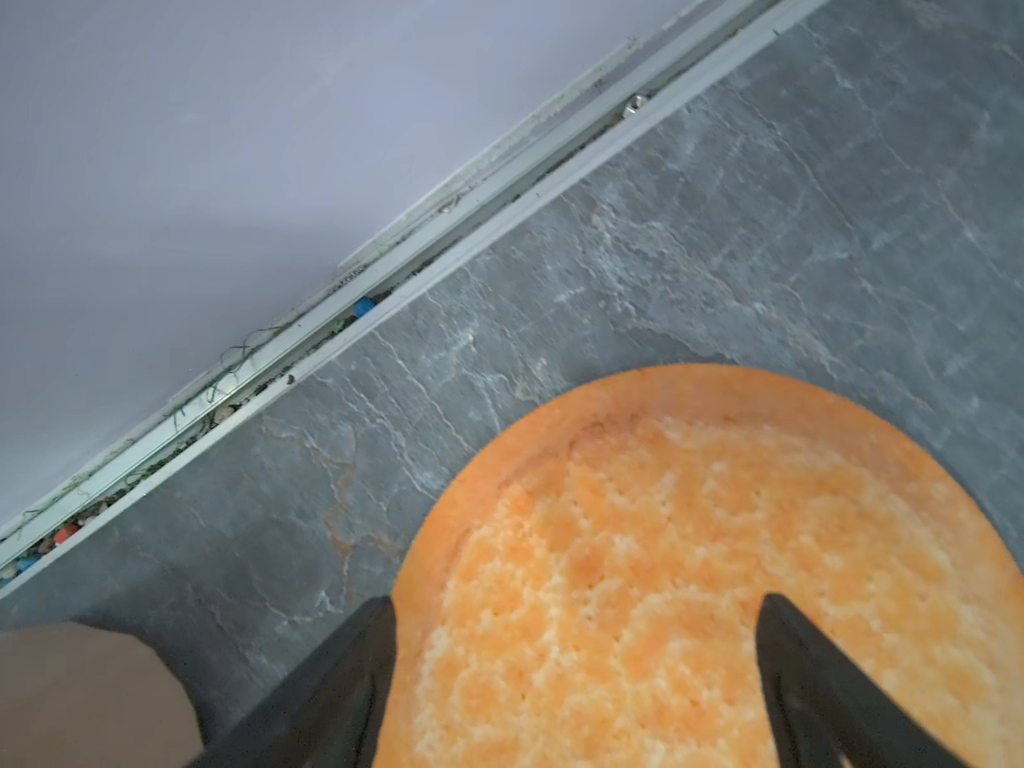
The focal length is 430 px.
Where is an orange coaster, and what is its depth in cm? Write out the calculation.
Pixel: (688, 489)
Opposite edges: (403, 566), (1016, 566)
Size in pixels = 1016 - 403 = 613 px
Actual size ~ 19.8 cm
Depth = focal length * actual size / size in pixels = 430 * 19.8 / 613 = 13.9 cm
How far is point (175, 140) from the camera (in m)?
0.126
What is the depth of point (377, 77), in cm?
14.5
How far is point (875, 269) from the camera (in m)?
0.152
